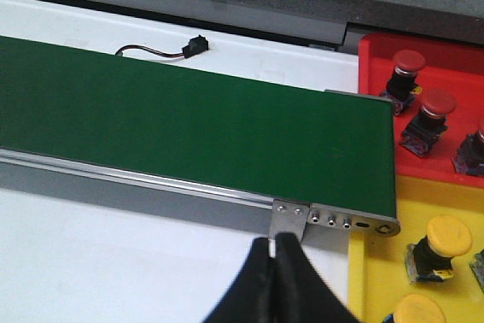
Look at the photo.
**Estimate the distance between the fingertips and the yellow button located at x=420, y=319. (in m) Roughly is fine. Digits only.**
0.23

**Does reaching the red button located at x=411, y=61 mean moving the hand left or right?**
right

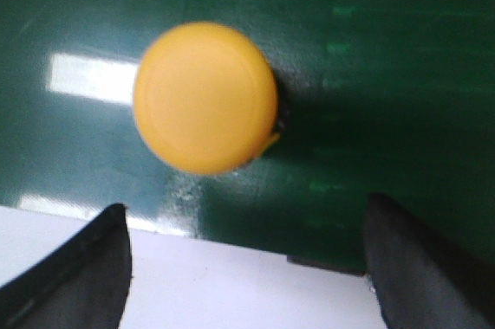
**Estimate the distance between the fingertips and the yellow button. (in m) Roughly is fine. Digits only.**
0.04

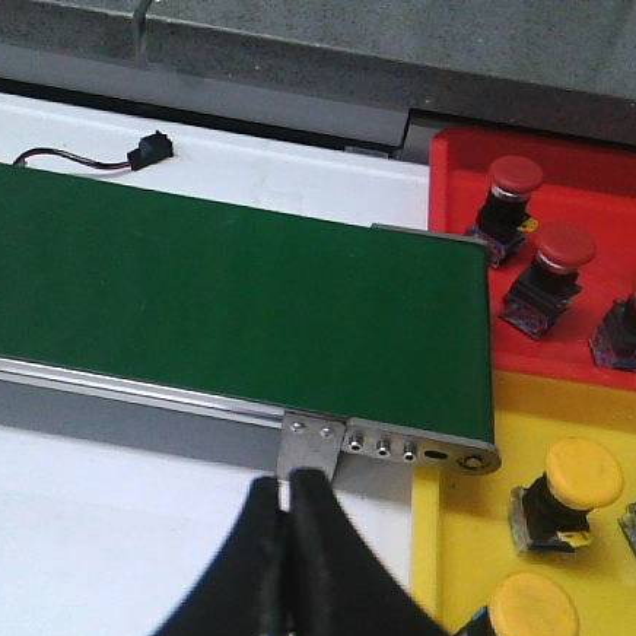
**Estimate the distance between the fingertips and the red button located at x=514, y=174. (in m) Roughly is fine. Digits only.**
0.44

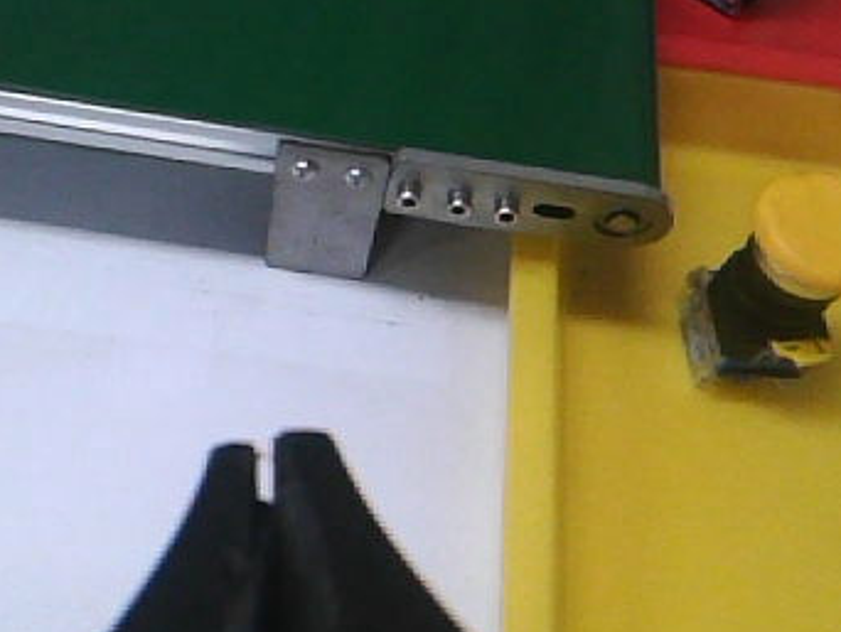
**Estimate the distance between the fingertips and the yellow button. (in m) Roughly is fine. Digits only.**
0.26

